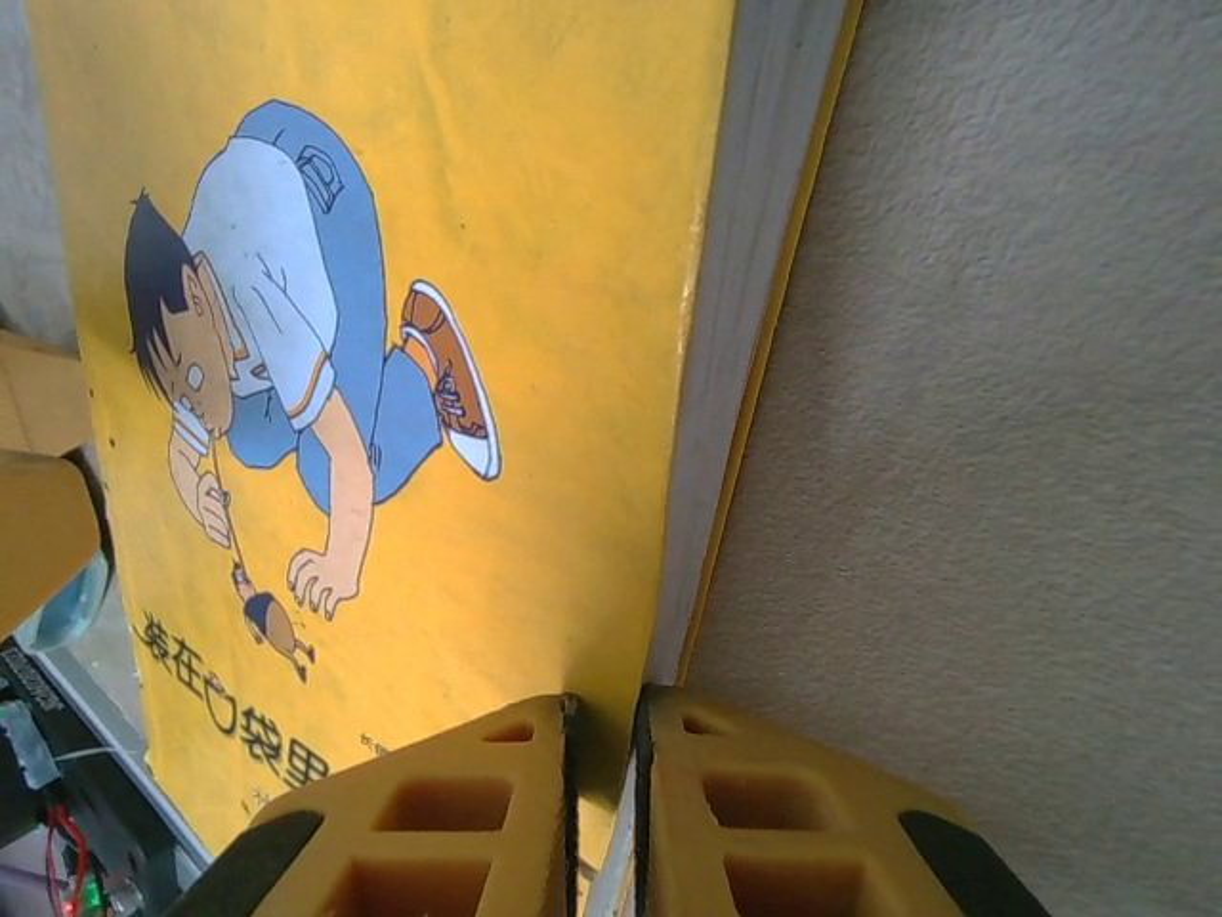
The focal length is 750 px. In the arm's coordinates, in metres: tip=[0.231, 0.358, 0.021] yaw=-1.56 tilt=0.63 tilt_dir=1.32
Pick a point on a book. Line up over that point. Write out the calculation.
Book: at (476, 285)
Spot straight below the gripper: (622, 740)
Error right in the image ≈ -0.018 m
Error up in the image ≈ 0.055 m
Image right, in the arm's axes = (cos(yaw), sin(yaw)) = (cos(-1.56), sin(-1.56)) = (0.011, -1.000)
Image up, in the arm's axes = (-sin(yaw), cos(yaw)) = (1.000, 0.011)
Move = error right × image right + error up × image up = -0.018 × (0.011, -1.000) + 0.055 × (1.000, 0.011) = (0.055, 0.019) m
New position = tip + move = (0.231, 0.358) + (0.055, 0.019) = (0.286, 0.377) m
Length of the move = √(0.055² + 0.019²) = 0.058 m
Lined up before the move (within 0.02 m)? 0.058 ≥ 0.02, so no
